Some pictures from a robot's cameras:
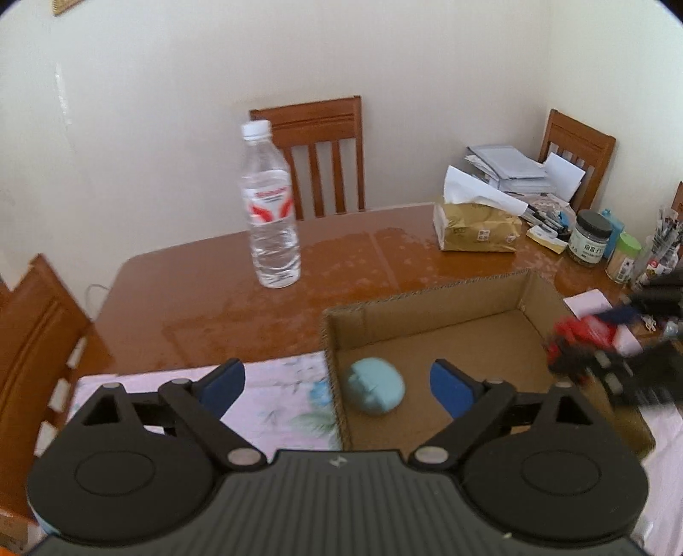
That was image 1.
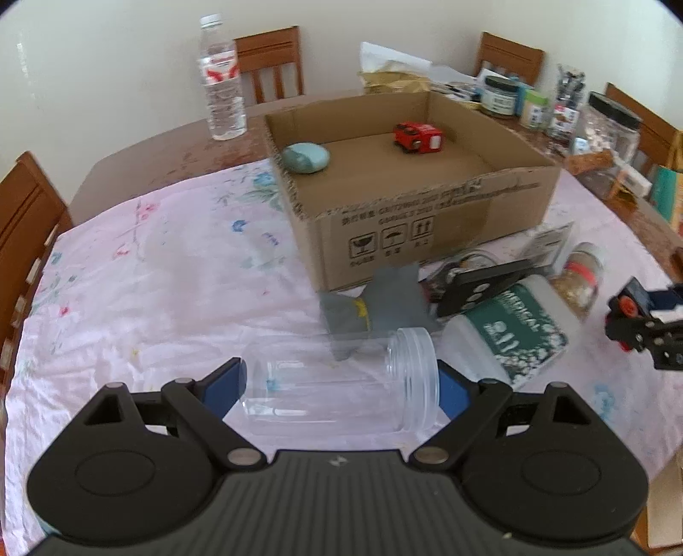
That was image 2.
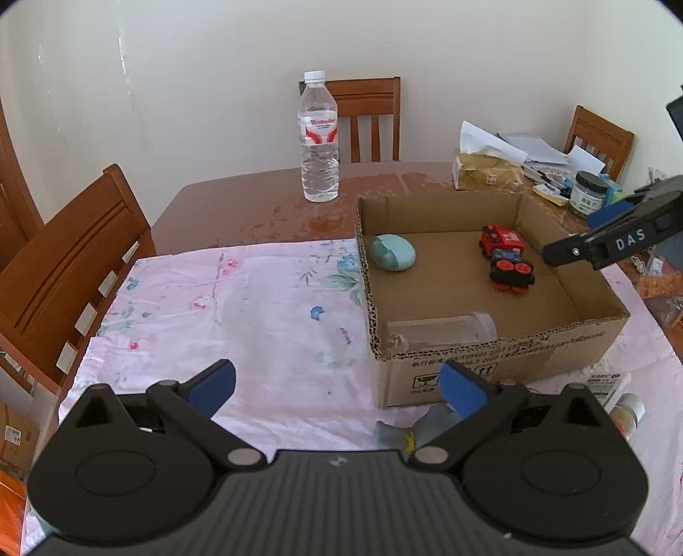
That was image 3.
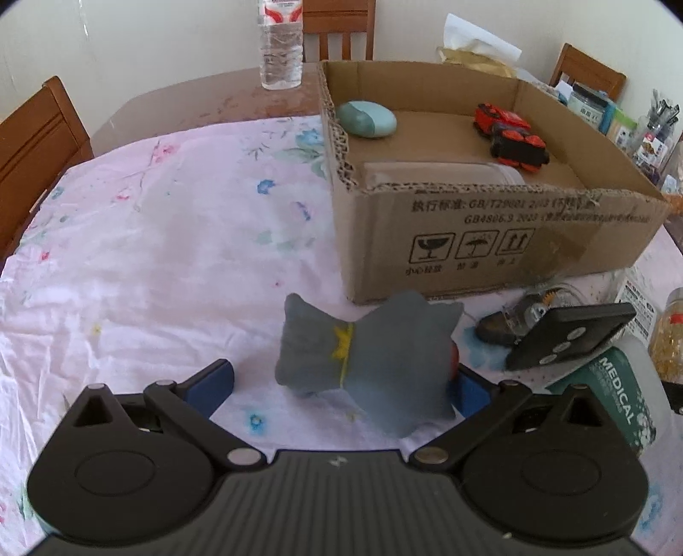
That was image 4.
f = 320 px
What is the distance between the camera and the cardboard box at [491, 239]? Around 139 mm.
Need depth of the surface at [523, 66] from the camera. Around 1008 mm.
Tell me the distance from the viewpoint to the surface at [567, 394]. Around 75 mm.
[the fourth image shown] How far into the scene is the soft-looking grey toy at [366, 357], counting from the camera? Around 118 mm.
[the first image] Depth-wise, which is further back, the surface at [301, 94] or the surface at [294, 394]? The surface at [301, 94].
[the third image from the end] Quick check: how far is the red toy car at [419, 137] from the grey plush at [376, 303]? Around 255 mm.
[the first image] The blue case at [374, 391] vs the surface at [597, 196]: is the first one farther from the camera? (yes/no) No.
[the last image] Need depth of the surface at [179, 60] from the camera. Around 870 mm.
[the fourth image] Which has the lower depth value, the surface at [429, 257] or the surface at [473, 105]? The surface at [429, 257].
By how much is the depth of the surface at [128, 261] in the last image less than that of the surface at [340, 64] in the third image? 816 mm.
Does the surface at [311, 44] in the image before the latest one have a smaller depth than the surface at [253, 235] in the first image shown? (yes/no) No.
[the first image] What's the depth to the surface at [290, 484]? Around 51 mm.
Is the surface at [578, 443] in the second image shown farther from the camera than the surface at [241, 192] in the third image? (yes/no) No.
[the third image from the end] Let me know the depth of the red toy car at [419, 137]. Around 345 mm.
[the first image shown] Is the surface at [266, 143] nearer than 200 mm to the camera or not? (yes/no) No.
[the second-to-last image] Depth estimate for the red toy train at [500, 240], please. Around 352 mm.
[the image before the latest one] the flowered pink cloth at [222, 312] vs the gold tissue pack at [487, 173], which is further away The gold tissue pack.
